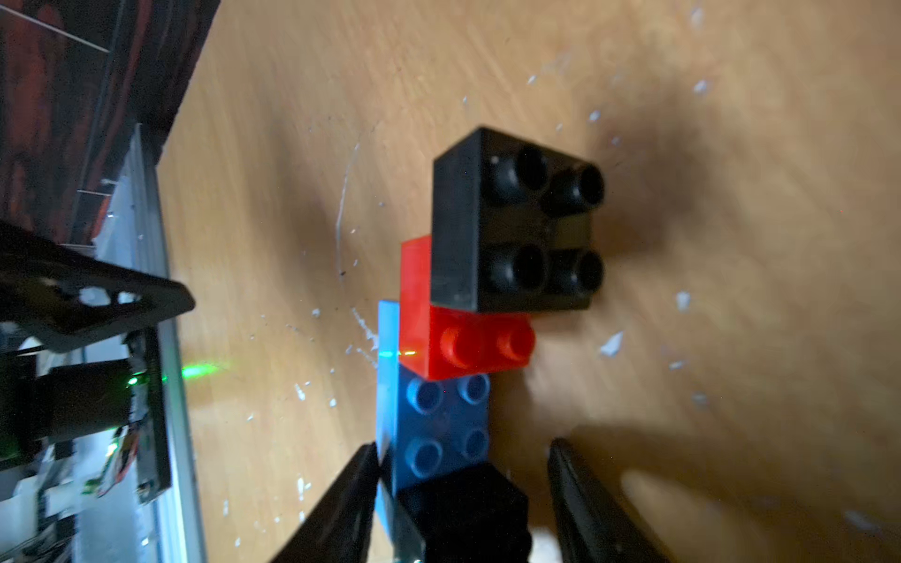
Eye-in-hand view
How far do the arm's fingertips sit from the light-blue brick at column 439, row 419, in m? 0.017
